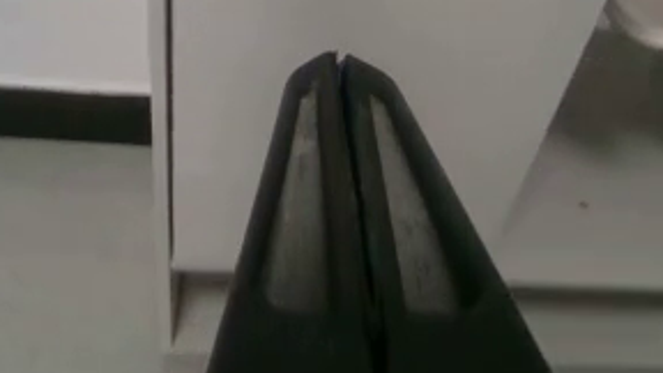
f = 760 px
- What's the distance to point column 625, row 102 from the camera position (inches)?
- Approx. 30.8 inches.
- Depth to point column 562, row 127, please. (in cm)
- Approx. 74.9 centimeters.
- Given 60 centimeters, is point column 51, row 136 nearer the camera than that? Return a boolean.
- False
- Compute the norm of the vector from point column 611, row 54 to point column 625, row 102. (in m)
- Approx. 0.059 meters.
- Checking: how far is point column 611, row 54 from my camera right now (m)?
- Approx. 0.807 meters.
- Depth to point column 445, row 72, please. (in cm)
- Approx. 44.9 centimeters.
